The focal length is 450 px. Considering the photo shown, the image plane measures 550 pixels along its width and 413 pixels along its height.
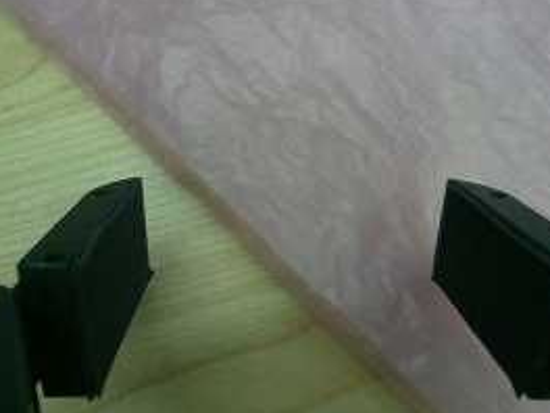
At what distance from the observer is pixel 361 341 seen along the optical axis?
104mm

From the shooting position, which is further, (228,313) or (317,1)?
(317,1)

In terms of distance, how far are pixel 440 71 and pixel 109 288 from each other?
0.352ft

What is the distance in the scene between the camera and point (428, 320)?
0.107 m

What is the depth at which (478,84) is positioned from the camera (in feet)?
0.427

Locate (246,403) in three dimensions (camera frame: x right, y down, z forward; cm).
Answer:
(-0.6, 4.3, 9.8)

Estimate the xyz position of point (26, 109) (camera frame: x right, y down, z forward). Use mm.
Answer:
(-67, -26, 117)

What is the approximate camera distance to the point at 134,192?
8.6 centimetres

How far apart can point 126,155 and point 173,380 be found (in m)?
0.057

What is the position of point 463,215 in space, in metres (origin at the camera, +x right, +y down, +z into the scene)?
(0.036, 0.002, 0.087)

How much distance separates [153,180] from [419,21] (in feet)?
0.300

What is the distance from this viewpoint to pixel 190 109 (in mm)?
121

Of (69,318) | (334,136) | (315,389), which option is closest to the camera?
(69,318)

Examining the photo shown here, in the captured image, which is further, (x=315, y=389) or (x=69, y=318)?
(x=315, y=389)

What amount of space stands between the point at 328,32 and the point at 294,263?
70mm

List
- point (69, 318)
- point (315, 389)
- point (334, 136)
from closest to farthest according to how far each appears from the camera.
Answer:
1. point (69, 318)
2. point (315, 389)
3. point (334, 136)

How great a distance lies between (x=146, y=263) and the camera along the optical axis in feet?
0.333

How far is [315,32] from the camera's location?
0.132 metres

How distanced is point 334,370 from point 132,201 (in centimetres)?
5.8

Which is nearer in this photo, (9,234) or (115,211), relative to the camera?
(115,211)

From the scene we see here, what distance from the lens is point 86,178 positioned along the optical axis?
112mm

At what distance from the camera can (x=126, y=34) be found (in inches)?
5.00

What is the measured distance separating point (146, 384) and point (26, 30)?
0.103 meters
